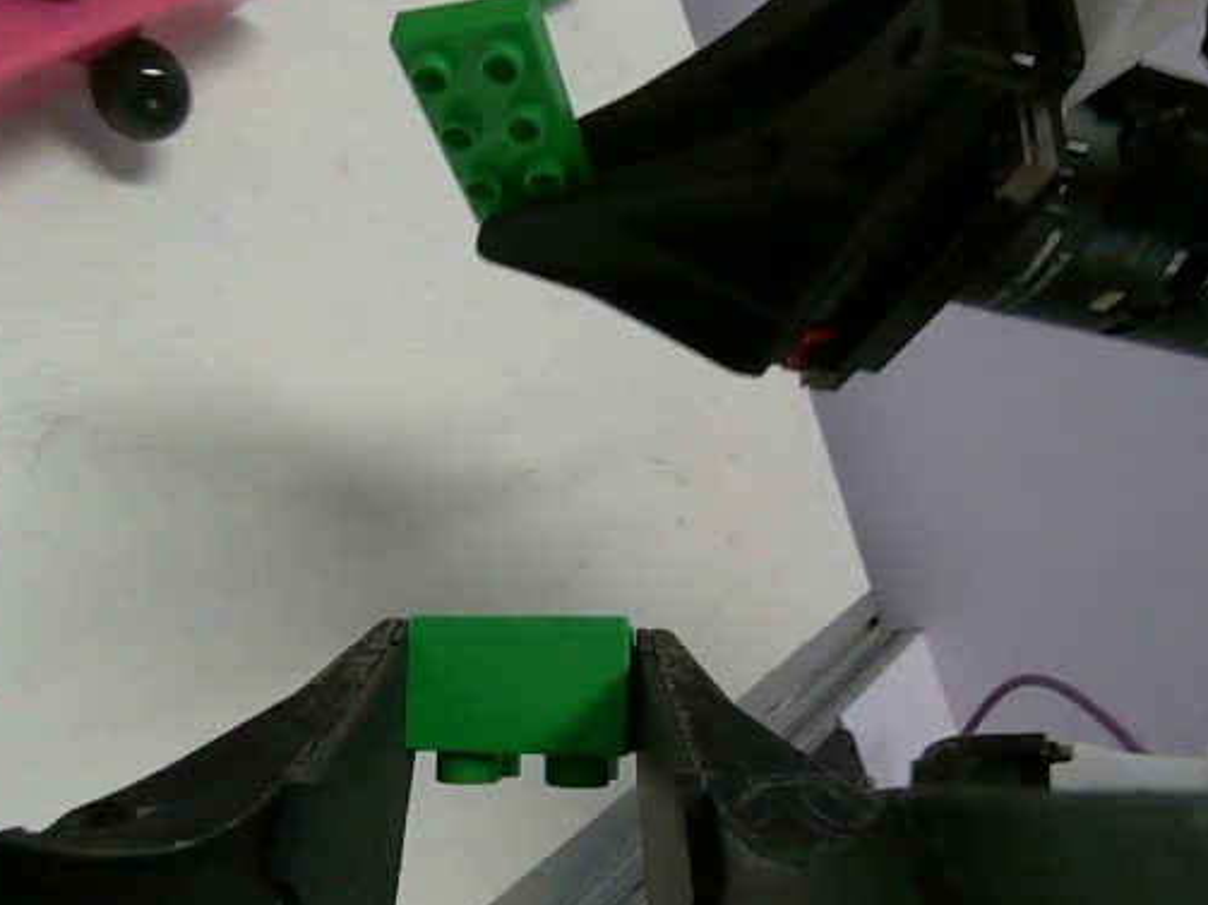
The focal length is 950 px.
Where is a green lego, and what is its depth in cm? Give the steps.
Position in the image: (479, 63)
Edges: (459, 2), (523, 206)
Size in the image = sqrt((523 - 459)**2 + (206 - 2)**2) = 214 px
True size ~ 4.7 cm
Depth = focal length * true size / size in the image = 950 * 4.7 / 214 = 20.9 cm
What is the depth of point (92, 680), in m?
0.269
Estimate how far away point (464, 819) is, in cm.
36.4
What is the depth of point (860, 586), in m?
0.703
